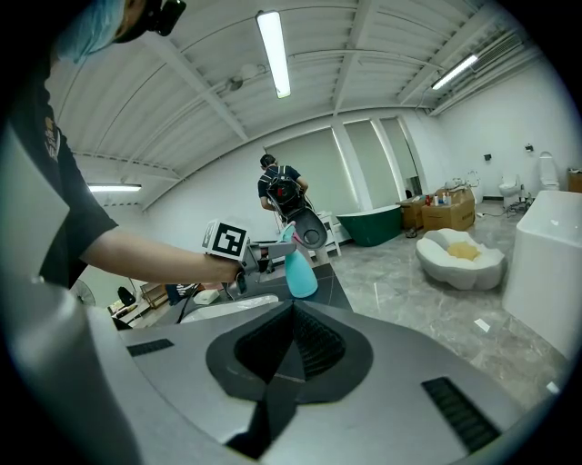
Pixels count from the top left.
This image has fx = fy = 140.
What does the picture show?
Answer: It shows a fisheye view of a white room with bathroom fixtures, where two people are present and a gripper device is by a blue spray bottle.
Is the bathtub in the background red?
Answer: No, it is green.
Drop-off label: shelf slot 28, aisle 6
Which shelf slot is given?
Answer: Shelf slot 28
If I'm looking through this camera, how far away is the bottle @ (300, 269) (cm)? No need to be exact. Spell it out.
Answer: thirty-six centimetres
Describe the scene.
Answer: A wide fisheye view shows a bright room with white walls, a sloped ceiling with strip lights and a grey tiled floor. In front, an arm reaches in beside a gripper device with a black and white marker cube, next to a light blue spray bottle. Farther back are a person in dark clothes, a green bathtub, cardboard boxes and a white cushioned seat with a yellow centre.
